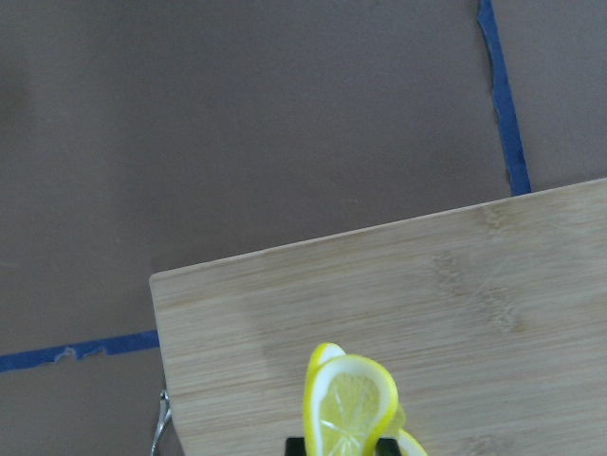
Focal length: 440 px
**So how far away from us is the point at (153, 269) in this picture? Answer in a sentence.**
Looking through the camera, the point at (153, 269) is about 25.8 cm away.

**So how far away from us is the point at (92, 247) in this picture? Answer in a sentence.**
Looking through the camera, the point at (92, 247) is about 26.3 cm away.

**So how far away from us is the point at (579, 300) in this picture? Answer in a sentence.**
Looking through the camera, the point at (579, 300) is about 22.2 cm away.

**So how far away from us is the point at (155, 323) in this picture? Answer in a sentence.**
Looking through the camera, the point at (155, 323) is about 25.7 cm away.

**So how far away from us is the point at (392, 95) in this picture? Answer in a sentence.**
Looking through the camera, the point at (392, 95) is about 24.6 cm away.

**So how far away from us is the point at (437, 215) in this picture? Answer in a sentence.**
Looking through the camera, the point at (437, 215) is about 23.3 cm away.

